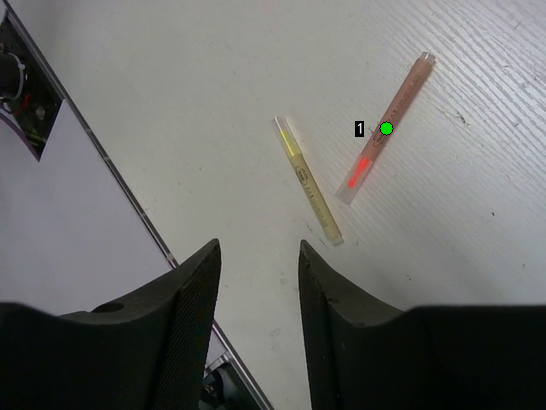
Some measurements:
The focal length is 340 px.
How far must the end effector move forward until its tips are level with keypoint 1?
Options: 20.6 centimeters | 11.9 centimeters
11.9 centimeters
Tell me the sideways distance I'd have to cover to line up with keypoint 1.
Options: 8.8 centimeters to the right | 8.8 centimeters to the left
8.8 centimeters to the right
